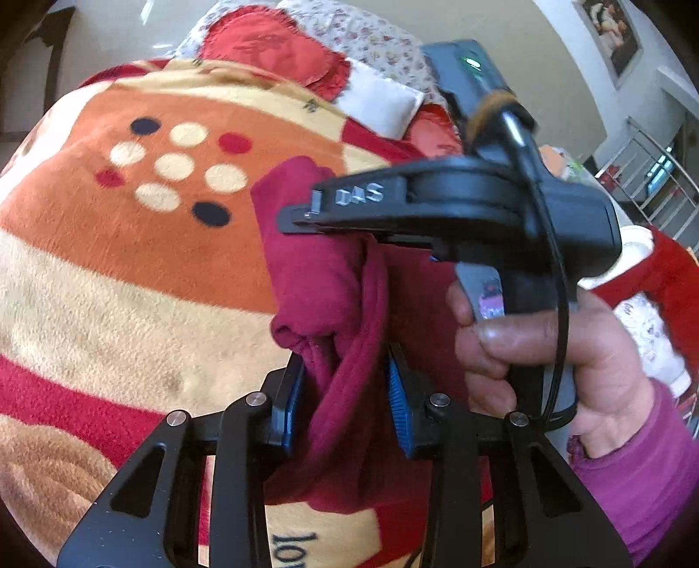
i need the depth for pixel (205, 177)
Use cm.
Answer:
20.3 centimeters
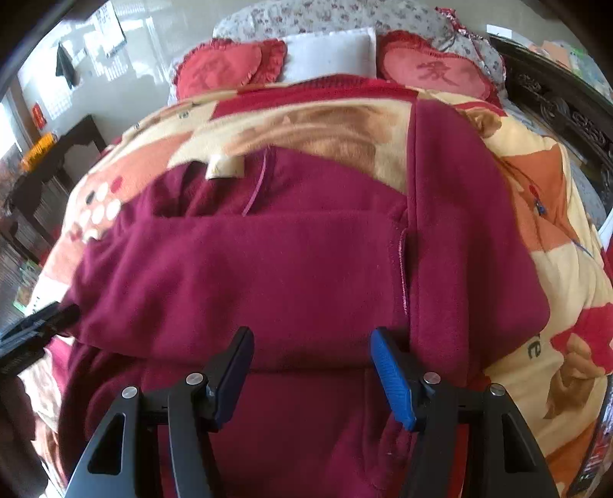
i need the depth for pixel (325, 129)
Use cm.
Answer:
18.5 centimeters
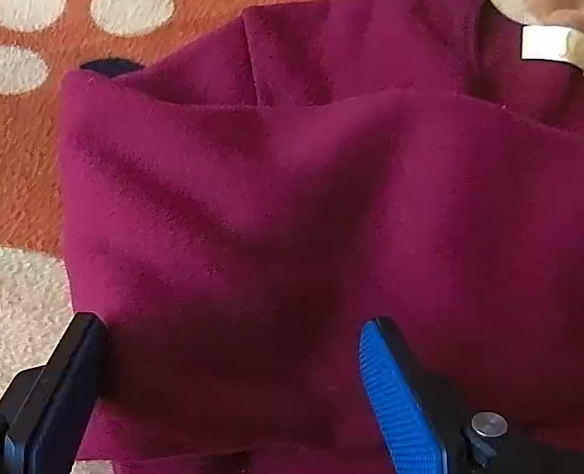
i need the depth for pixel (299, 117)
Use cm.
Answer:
18.1 centimeters
